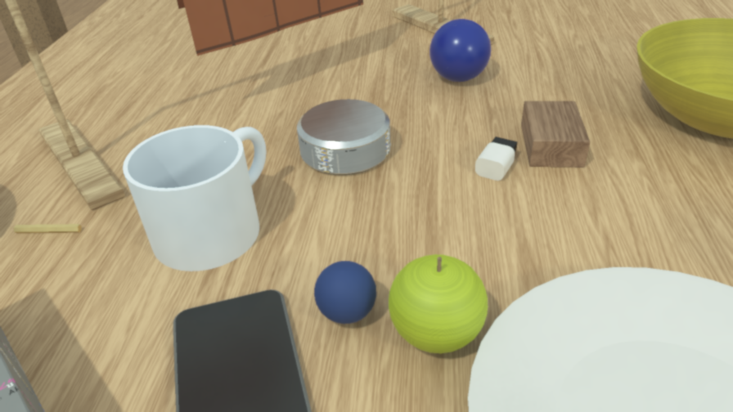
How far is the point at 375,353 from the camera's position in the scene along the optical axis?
14.50 inches

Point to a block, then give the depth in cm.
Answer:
(554, 134), 50.6 cm

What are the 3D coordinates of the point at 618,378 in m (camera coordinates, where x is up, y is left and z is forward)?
(-0.101, -0.148, 0.342)

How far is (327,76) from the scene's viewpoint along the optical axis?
679 millimetres

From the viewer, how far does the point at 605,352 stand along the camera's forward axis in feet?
1.17

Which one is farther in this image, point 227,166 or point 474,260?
point 227,166

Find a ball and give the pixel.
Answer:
[460,50]

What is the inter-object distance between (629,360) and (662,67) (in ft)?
1.23

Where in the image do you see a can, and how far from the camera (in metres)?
(344, 136), 0.506 metres

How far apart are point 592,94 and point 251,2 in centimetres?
36.4

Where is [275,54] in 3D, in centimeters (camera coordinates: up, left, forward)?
(19.1, 11.5, 73.5)

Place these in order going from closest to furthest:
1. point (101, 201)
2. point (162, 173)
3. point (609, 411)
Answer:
1. point (609, 411)
2. point (162, 173)
3. point (101, 201)

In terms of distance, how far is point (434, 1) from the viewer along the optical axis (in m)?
0.86

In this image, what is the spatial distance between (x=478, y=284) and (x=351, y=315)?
0.08m

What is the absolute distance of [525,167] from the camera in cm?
51.9

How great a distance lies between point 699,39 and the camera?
610 millimetres

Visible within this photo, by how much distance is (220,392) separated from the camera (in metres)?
0.34

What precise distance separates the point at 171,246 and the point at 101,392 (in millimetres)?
109

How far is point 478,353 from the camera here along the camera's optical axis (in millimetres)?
341

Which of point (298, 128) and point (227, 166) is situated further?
point (298, 128)
